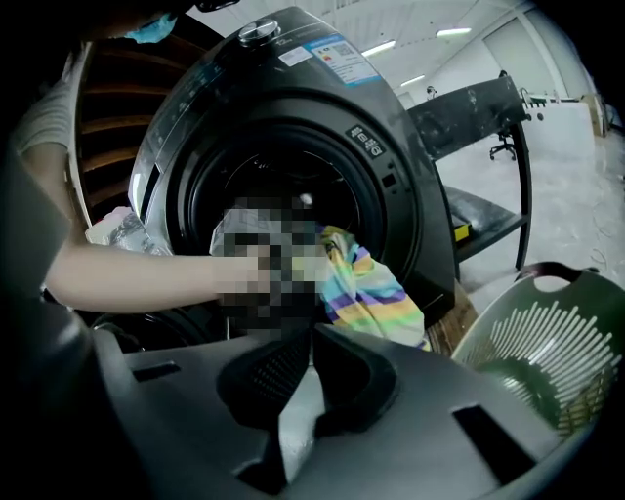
Depth estimate for the spot at column 204, row 165, please. Answer in a sentence.
Its depth is about 7.4in.
Is the spot at column 354, row 132 more in the foreground than the spot at column 187, row 228? Write 1 for yes and 0 for no.
1
How far apart are the spot at column 437, row 315 and the spot at column 187, row 228 in real space, point to point? Answer in a sentence.
My estimate is 26.4in.
Give me the range from the camera to the spot at column 417, row 223. Tell me briefly.
About 8.5in from the camera.
what is distance of the spot at column 437, row 315 to the camera
Answer in a sentence.
I'd say 13.4in.
What's the depth of the spot at column 423, row 201 in this frame? Tell me briefly.
Around 7.9in.
